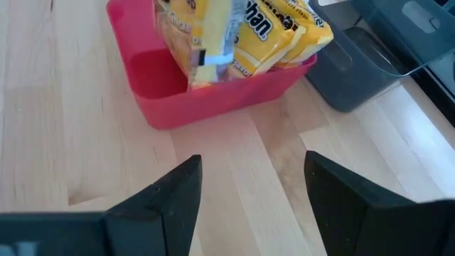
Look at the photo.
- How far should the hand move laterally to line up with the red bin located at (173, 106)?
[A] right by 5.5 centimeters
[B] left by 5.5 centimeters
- B
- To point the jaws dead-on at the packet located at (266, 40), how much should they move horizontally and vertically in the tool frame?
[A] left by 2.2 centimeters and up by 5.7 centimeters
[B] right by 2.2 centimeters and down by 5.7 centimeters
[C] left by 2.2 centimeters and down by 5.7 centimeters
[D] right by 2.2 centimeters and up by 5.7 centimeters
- D
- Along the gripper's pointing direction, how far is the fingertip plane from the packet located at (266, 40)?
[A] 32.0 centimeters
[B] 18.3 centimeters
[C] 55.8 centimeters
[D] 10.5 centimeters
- D
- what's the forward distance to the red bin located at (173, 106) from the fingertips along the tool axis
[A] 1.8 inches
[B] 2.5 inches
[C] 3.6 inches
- C
